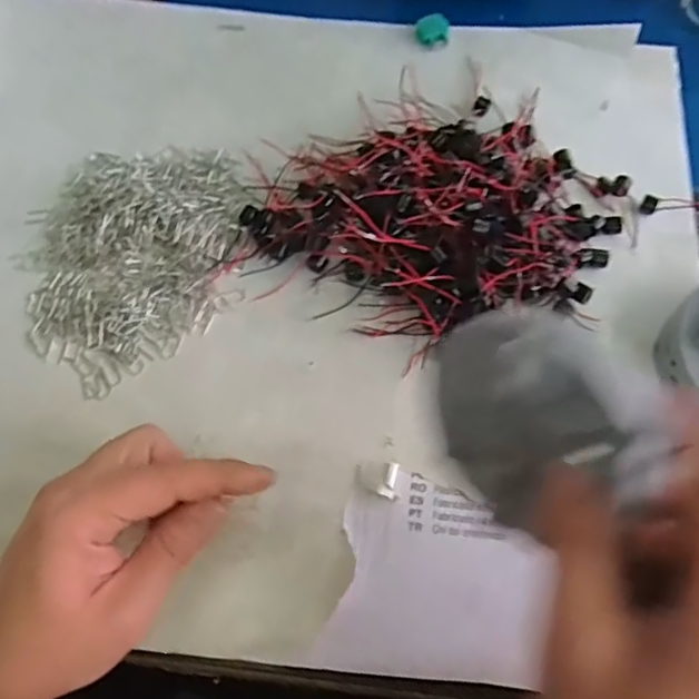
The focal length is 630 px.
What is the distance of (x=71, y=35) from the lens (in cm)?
47.4

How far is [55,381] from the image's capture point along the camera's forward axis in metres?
0.373

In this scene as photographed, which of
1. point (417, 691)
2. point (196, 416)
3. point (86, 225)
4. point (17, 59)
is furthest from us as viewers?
point (17, 59)

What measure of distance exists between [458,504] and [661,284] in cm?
19.4

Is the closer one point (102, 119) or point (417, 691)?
point (417, 691)

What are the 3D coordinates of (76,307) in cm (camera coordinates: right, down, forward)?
(-16.7, -2.5, 38.7)

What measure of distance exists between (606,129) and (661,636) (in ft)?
1.155

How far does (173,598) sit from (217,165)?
0.275 meters

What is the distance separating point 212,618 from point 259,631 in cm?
2.5

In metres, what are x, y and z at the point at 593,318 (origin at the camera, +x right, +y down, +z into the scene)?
(0.150, -0.019, 0.389)

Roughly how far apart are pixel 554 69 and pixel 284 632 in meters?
0.414

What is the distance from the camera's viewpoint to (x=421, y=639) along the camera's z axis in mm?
321

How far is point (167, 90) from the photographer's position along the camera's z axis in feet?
1.506

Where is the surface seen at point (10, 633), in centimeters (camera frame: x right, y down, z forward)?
(-13.2, 11.1, 24.8)

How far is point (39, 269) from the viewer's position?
402 mm

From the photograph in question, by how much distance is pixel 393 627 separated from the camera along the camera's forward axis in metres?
0.324

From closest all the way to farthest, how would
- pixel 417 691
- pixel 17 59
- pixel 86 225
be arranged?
pixel 417 691 → pixel 86 225 → pixel 17 59

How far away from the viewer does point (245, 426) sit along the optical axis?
0.368 metres

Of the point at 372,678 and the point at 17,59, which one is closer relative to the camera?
the point at 372,678

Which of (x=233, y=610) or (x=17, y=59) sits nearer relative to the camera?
(x=233, y=610)

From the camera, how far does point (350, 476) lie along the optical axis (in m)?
0.354

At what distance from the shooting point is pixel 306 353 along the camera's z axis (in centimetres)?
38.4

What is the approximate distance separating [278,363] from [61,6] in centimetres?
34.6
